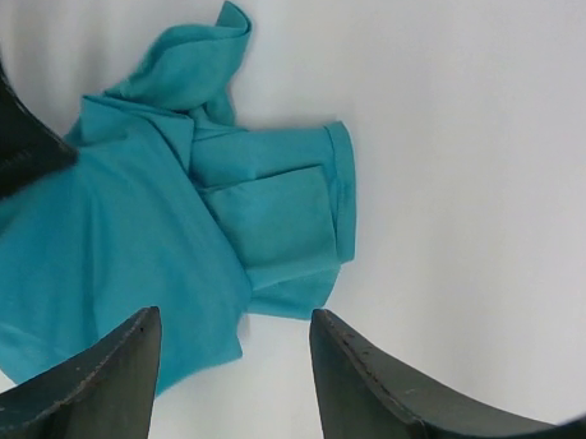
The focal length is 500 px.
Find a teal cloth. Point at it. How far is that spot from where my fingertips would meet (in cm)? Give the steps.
Where the fingertips would meet: at (234, 316), depth ≈ 14.9 cm
Teal cloth: at (190, 215), depth ≈ 35.8 cm
Forward = object depth - fingertip depth = 35.8 - 14.9 = 20.9 cm
Right of the fingertips ≈ -3.3 cm
Down from the fingertips ≈ -4.9 cm
Distance = √(forward² + right² + down²) = √(20.9² + (-3.3)² + (-4.9)²) = 21.7 cm
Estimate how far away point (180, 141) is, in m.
0.36
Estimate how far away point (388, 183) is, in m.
0.39
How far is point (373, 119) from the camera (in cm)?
38.2
